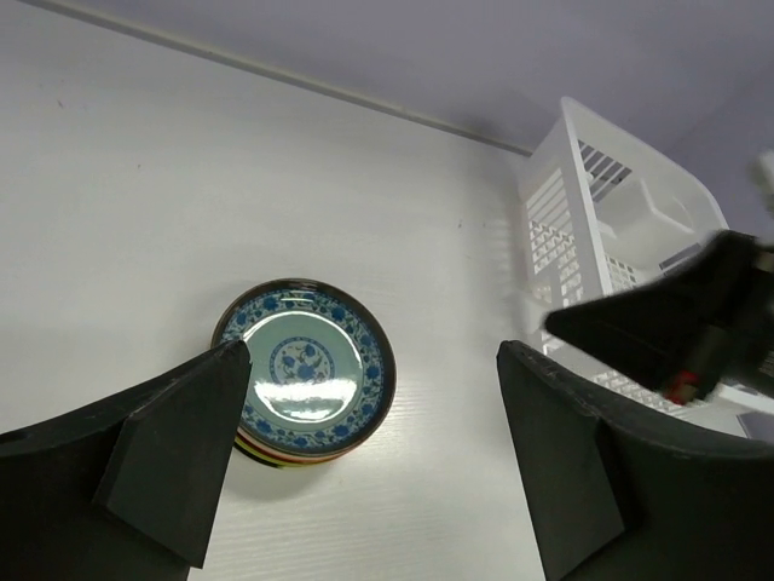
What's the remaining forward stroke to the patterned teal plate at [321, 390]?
3.9 inches
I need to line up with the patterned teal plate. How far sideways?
left 1.9 inches
